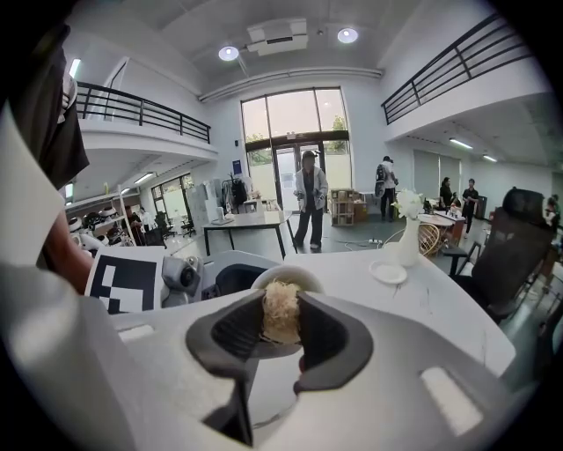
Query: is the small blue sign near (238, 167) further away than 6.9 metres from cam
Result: no
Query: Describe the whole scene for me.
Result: A wide fisheye view shows a bright, high-ceilinged indoor space with railed upper levels, tall windows and a glass door at the back. In front, dark gripper jaws hold a pale tan, rough-textured lump over a white table with a bowl-like container and a white vase on it. Several people are standing around the room, and there is a black mesh office chair on the right.
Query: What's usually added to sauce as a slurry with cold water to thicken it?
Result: Cornstarch
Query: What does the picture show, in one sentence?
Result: A gripper with dark jaws is holding a light tan, shaggy-looking item above a white table in a large open office-like room with people in the background.
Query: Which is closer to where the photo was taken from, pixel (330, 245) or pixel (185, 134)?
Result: pixel (330, 245)
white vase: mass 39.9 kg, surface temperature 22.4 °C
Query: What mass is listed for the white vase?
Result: The white vase's mass is listed as 39.9 kg.
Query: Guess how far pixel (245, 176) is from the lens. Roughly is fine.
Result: 4.2 metres
